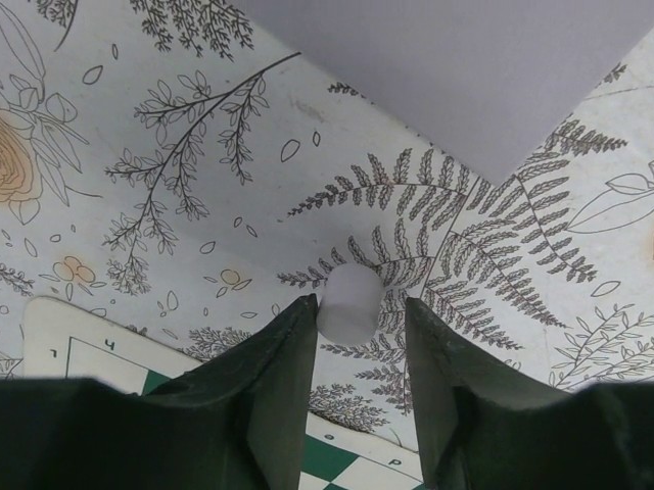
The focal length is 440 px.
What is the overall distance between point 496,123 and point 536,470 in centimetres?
9.1

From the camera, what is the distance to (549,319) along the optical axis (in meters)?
0.146

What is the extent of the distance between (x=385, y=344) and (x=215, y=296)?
0.069 m

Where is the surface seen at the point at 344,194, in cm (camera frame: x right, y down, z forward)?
(0.6, -1.5, 13.5)

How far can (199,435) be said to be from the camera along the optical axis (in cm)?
5.0

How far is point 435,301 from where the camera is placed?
0.152 metres

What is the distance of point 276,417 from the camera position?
85 millimetres

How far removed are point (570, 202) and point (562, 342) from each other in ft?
0.192

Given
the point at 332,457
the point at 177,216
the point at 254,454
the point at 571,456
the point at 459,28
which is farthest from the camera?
the point at 332,457

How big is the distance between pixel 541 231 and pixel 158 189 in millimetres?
122

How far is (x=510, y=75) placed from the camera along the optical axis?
104mm

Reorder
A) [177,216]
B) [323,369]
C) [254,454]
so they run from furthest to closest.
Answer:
[323,369] > [177,216] > [254,454]

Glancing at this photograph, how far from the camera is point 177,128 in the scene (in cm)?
13.4

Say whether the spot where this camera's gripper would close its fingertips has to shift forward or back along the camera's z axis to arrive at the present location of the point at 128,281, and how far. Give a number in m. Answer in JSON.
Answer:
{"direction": "forward", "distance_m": 0.031}

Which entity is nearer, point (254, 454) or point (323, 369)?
point (254, 454)

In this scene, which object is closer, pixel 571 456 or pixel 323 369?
pixel 571 456

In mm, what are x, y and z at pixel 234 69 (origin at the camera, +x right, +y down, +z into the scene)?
(-24, -47, 120)

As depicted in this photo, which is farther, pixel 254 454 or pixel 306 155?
pixel 306 155

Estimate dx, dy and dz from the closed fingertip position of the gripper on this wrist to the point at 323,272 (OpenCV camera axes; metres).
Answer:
(-0.011, -0.011, 0.006)

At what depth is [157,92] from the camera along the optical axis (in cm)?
12.9

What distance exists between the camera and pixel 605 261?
12.8 centimetres

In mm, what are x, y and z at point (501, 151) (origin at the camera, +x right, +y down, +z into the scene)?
(47, -25, 115)

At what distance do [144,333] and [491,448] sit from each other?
17.8cm

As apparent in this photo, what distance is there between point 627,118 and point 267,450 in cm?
11.3

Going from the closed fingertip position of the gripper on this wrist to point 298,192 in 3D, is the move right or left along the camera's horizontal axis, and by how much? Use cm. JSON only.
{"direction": "left", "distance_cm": 1.9}

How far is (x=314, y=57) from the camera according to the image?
0.112 m

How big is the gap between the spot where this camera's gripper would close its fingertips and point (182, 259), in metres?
0.067
